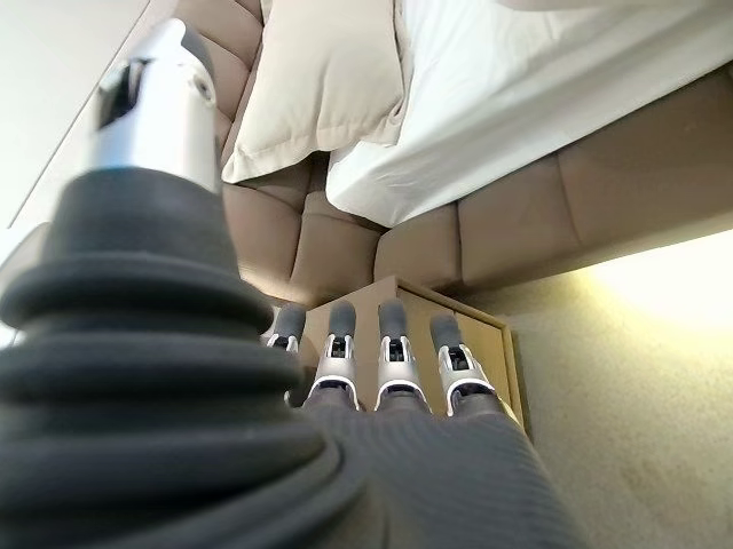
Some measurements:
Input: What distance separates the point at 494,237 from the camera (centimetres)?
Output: As far as I can tell, the point at 494,237 is 58.5 centimeters from the camera.
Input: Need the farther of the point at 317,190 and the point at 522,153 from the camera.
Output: Of the point at 317,190 and the point at 522,153, the more distant from the viewpoint is the point at 317,190.
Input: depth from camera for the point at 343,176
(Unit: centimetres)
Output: The point at 343,176 lies at roughly 74.8 centimeters from the camera.
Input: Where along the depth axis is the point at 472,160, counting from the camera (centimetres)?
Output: From the viewpoint of this photo, the point at 472,160 is 59.3 centimeters away.
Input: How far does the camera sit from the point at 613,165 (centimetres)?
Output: From the viewpoint of this photo, the point at 613,165 is 46.2 centimeters away.
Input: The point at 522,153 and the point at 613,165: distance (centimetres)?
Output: A straight line from the point at 522,153 to the point at 613,165 would be 12.5 centimeters long.
